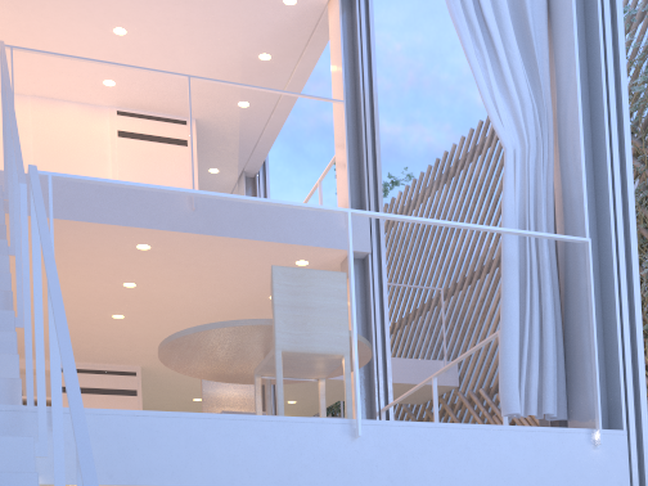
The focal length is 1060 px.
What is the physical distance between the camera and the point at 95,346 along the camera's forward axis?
595 centimetres

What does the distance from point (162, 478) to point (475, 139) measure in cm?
524

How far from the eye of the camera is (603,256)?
2924 mm

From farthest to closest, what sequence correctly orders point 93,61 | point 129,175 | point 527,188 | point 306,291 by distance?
point 129,175, point 93,61, point 527,188, point 306,291

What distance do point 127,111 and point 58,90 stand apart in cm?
35

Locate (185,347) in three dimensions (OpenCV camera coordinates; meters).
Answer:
(-0.38, 0.29, 3.06)

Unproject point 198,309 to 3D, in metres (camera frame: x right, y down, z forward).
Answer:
(-0.61, 0.33, 5.42)

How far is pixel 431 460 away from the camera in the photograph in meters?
2.51

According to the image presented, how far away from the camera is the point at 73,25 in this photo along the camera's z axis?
216 inches

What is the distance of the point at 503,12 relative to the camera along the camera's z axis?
3147mm

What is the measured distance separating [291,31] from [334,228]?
1161mm

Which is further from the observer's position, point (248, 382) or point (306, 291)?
point (248, 382)

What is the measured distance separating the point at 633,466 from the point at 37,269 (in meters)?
1.50

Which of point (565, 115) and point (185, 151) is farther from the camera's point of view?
point (185, 151)

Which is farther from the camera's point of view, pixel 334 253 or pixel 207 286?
pixel 207 286

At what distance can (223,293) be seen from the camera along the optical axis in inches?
206

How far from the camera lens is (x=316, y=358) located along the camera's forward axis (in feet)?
8.92

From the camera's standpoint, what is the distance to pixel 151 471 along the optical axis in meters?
2.31

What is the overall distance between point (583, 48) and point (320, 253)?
1.87m

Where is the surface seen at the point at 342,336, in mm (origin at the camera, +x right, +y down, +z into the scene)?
(44, 226, 2724)

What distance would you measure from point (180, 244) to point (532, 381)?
2.21 metres

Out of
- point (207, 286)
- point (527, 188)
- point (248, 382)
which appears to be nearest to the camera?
point (527, 188)

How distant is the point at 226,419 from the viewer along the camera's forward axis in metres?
2.40
